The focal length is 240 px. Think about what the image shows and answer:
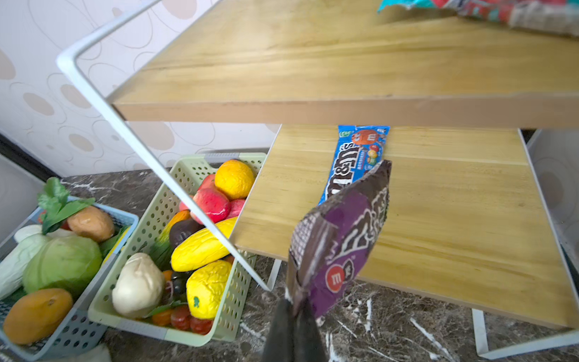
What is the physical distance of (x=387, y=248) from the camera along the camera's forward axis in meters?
0.22

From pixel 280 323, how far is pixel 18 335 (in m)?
0.48

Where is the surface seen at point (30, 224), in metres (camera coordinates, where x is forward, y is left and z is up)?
(0.515, 0.549, -0.086)

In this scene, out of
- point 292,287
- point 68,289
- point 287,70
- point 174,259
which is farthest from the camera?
point 68,289

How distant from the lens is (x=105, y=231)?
464 millimetres

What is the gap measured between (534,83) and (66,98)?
75.4 centimetres

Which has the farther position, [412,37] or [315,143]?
[315,143]

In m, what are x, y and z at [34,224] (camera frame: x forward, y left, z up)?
(0.475, 0.498, -0.080)

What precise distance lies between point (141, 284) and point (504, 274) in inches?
16.65

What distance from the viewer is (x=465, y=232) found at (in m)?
0.21

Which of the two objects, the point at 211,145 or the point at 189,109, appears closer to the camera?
the point at 189,109

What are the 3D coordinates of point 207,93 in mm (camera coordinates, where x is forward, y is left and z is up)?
(111, 38, 38)

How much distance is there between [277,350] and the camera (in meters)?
0.06

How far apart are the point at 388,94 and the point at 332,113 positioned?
2.0 centimetres

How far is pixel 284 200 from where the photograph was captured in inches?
11.01

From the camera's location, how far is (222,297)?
1.023 feet

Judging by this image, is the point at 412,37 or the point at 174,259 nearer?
the point at 412,37

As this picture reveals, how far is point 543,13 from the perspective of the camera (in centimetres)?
6.7

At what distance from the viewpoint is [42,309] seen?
33.9 cm

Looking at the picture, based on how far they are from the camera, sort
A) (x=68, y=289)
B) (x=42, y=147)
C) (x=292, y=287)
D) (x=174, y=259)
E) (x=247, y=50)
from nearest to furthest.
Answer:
(x=292, y=287)
(x=247, y=50)
(x=174, y=259)
(x=68, y=289)
(x=42, y=147)

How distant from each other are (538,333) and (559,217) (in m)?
0.19

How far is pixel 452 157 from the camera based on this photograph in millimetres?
258

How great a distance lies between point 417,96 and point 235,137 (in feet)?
1.70
